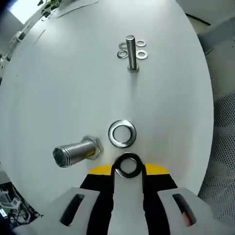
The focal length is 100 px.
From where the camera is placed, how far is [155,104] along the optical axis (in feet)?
0.41

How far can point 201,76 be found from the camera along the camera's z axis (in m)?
0.11

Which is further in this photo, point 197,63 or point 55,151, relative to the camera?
point 197,63

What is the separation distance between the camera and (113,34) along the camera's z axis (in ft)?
0.51

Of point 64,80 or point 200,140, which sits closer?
point 200,140

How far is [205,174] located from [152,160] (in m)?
0.10

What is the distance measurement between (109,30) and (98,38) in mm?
31

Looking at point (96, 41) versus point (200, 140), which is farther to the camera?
point (96, 41)

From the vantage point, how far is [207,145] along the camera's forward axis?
0.333 ft

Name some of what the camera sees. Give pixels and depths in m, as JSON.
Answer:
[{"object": "thin upright threaded stud", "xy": [131, 53], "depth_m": 0.098}, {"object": "silver steel washer", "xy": [127, 166], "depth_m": 0.123}]

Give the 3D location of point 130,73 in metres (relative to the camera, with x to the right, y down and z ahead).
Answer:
(0.018, -0.062, 0.137)

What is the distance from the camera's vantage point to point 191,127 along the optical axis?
11.1 centimetres

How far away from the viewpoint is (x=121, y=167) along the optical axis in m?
0.12

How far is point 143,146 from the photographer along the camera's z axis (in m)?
0.12

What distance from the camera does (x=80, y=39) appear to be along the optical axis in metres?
0.17

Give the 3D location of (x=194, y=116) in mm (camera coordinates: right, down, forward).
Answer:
(104, -1, 112)

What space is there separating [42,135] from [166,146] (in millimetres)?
211

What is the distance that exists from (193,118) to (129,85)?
10.0cm
